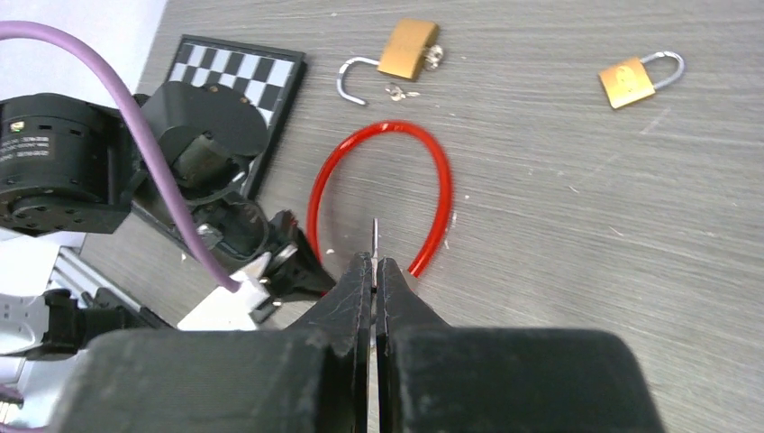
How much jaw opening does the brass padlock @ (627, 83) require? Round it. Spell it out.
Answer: three centimetres
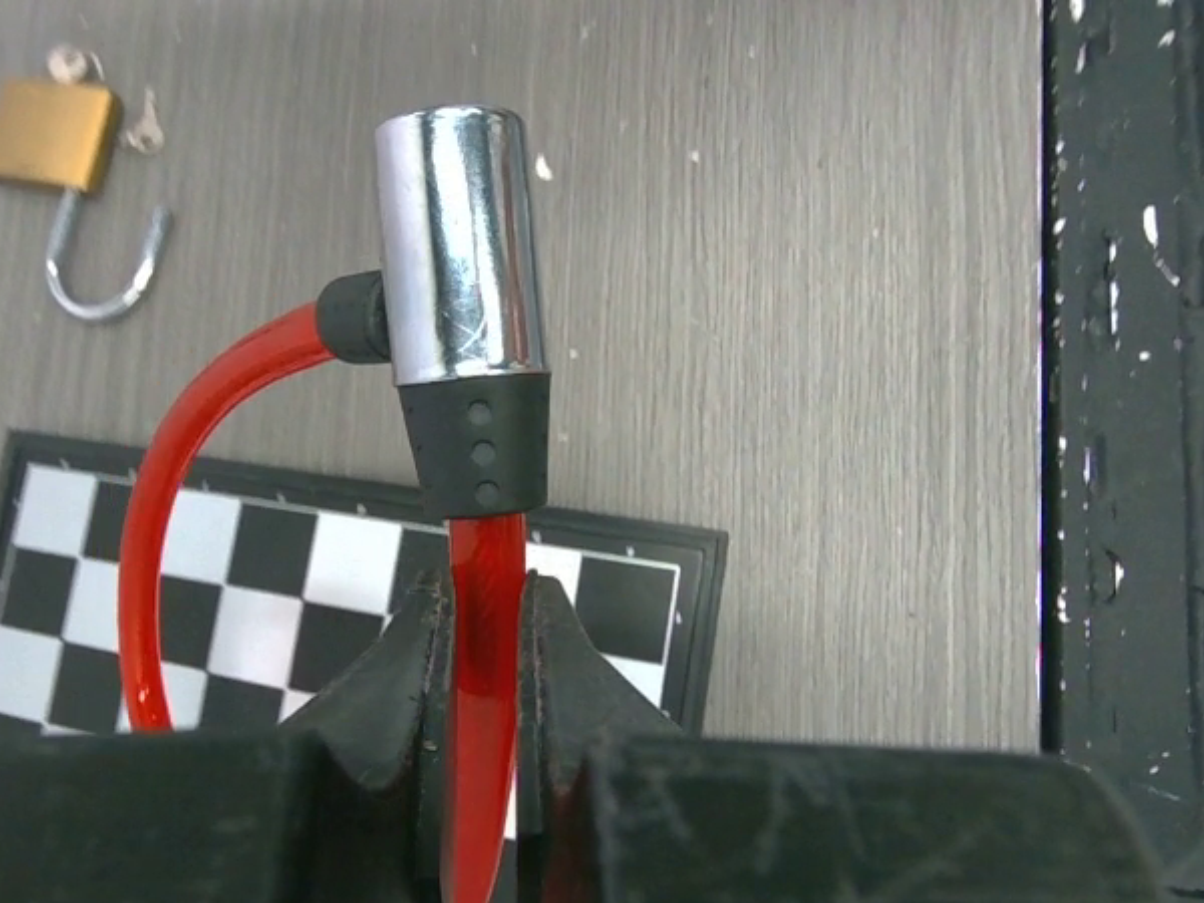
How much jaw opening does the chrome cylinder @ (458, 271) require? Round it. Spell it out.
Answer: two centimetres
